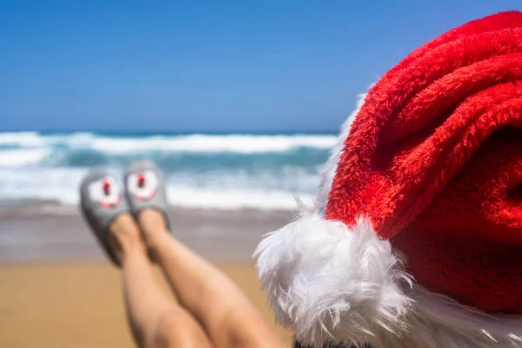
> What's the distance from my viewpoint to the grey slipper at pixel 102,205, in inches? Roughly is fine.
Around 61 in.
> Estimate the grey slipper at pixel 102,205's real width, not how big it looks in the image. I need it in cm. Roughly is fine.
Around 10 cm.
